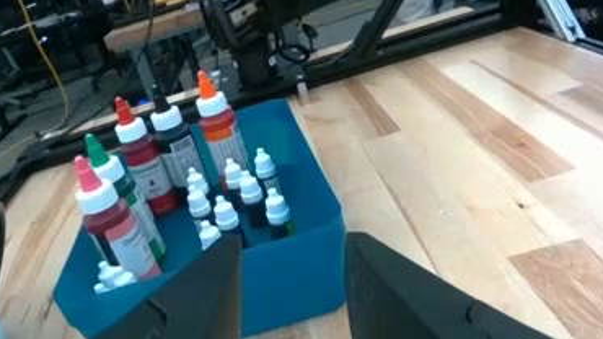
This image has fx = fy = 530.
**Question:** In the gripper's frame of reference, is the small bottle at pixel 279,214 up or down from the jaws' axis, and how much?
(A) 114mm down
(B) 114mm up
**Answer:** (A)

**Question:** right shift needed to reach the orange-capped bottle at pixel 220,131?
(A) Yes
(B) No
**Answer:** (B)

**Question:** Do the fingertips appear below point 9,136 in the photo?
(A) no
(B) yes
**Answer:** (B)

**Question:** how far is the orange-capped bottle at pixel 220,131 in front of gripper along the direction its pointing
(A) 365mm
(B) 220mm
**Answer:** (A)

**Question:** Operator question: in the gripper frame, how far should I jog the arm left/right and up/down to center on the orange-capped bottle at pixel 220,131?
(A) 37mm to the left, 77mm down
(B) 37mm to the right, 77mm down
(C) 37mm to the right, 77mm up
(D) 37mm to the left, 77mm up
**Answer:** (A)

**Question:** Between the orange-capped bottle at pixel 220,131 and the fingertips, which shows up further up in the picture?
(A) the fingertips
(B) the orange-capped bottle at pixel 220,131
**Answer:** (B)

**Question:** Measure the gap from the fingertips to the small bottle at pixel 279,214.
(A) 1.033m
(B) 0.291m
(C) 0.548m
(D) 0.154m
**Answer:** (B)

